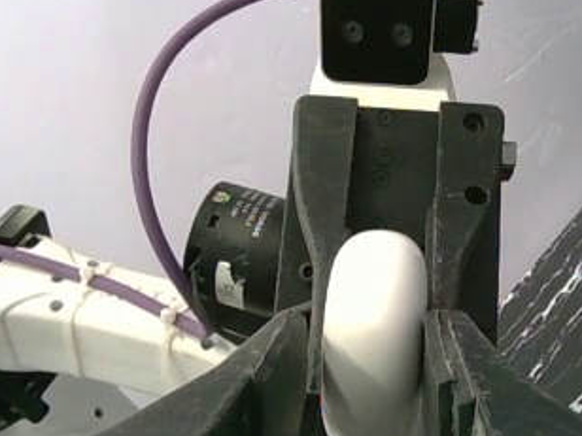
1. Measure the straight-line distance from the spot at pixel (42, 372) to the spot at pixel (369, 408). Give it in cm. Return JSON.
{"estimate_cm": 37.5}
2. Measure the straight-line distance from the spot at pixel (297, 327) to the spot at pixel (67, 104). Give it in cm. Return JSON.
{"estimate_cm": 71.5}
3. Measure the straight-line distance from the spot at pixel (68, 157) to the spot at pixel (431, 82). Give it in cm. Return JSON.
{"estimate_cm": 60.4}
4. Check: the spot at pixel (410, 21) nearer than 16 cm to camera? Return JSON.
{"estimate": false}
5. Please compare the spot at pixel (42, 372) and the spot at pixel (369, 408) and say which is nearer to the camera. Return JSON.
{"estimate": "spot at pixel (369, 408)"}
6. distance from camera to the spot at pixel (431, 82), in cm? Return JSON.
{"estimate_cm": 28.1}
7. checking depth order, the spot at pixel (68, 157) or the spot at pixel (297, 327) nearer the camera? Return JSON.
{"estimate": "spot at pixel (297, 327)"}
